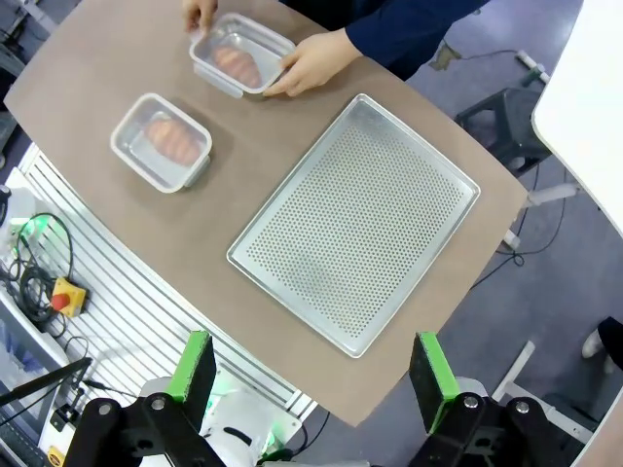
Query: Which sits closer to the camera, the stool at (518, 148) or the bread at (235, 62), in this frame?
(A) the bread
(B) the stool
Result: A
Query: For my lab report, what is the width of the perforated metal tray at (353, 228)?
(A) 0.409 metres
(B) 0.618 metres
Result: A
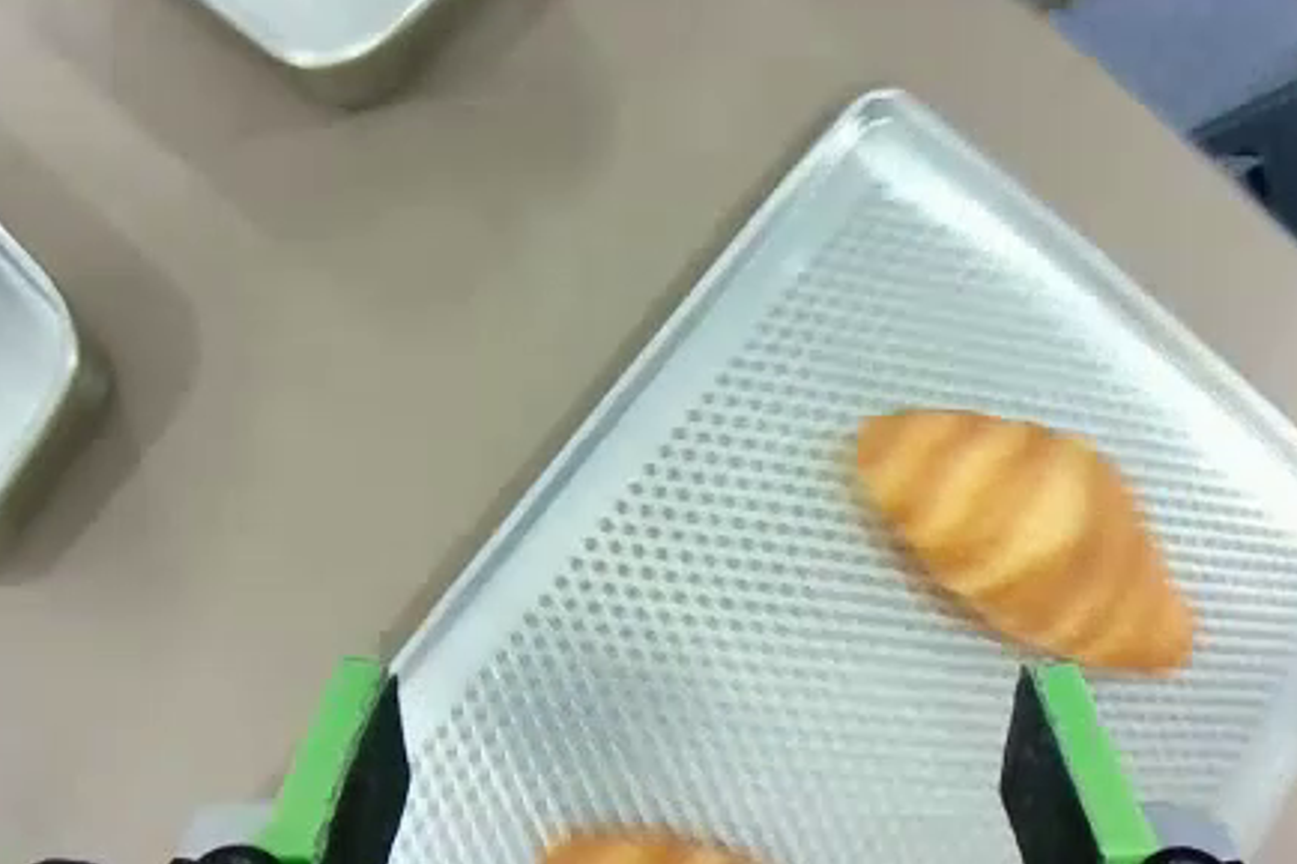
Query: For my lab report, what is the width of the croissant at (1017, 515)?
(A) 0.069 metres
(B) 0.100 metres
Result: A
